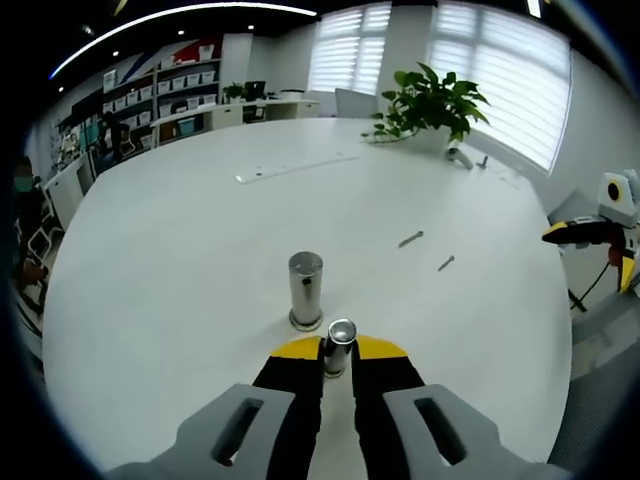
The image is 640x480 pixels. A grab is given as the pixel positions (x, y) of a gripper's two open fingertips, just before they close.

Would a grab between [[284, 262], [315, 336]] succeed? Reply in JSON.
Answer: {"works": true}

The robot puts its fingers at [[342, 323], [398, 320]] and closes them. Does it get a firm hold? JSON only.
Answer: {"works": false, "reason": "misses"}

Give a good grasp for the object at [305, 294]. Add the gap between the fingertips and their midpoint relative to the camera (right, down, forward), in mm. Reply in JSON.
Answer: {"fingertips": [[276, 303], [335, 290]], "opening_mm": 41, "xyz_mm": [-18, 34, 136]}

